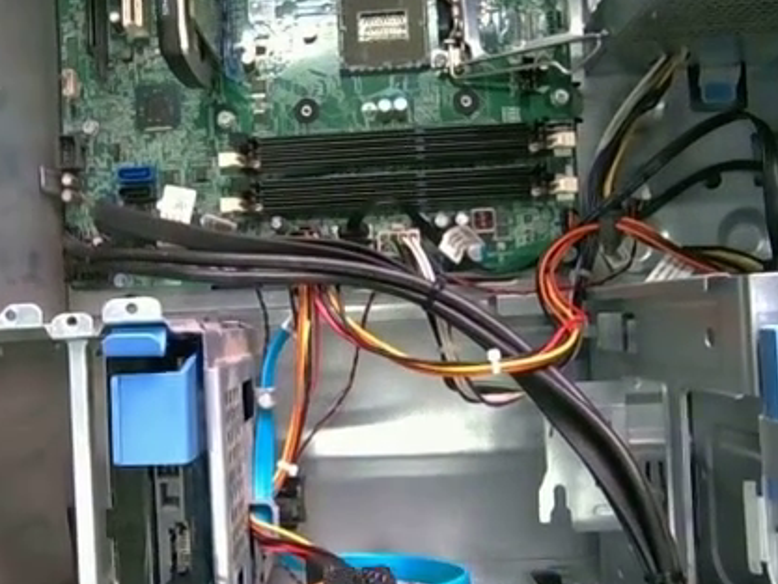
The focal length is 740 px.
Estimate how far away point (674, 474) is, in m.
0.25
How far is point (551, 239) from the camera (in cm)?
34.1
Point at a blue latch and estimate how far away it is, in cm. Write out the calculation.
Position in the image: (155, 392)
Endpoints: (148, 324), (160, 465)
Apparent size = √((160 - 148)² + (465 - 324)²) = 142 px
Real size ≈ 4.0 cm
Distance = focal length × real size / apparent size = 740 × 4.0 / 142 = 20.8 cm
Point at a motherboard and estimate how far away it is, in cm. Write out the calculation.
Position in the image: (318, 41)
Endpoints: (59, 51), (574, 63)
Apparent size = √((574 - 59)² + (63 - 51)²) = 515 px
Real size ≈ 24.4 cm
Distance = focal length × real size / apparent size = 740 × 24.4 / 515 = 35.1 cm
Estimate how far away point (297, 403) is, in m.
0.30
